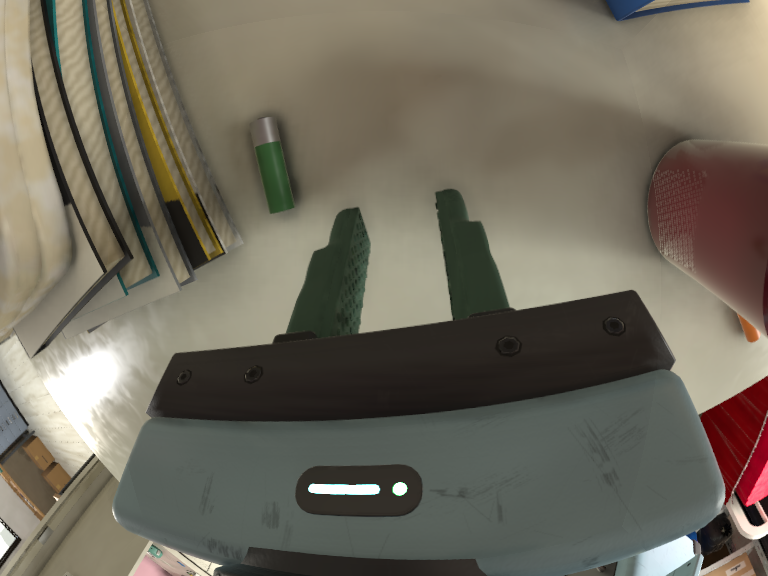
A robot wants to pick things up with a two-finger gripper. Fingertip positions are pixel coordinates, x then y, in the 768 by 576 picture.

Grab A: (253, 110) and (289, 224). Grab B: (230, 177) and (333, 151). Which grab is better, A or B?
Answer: A

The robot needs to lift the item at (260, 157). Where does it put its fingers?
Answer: [[259, 111], [297, 218]]

